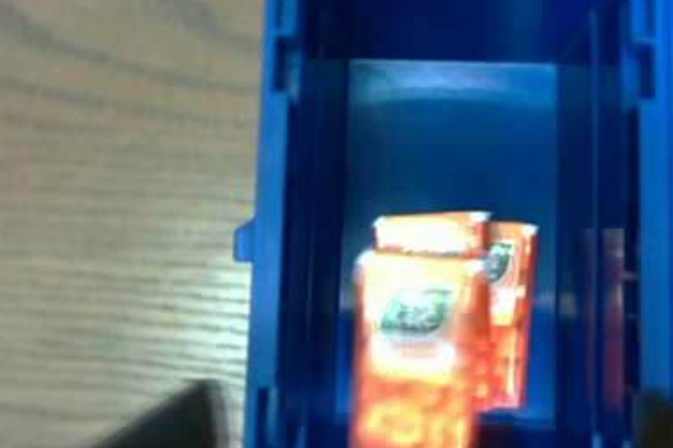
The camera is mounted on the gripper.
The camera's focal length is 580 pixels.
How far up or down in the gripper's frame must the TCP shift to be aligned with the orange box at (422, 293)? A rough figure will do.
Go 27 millimetres down.
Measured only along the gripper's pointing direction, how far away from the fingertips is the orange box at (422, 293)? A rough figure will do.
About 75 millimetres along the axis.
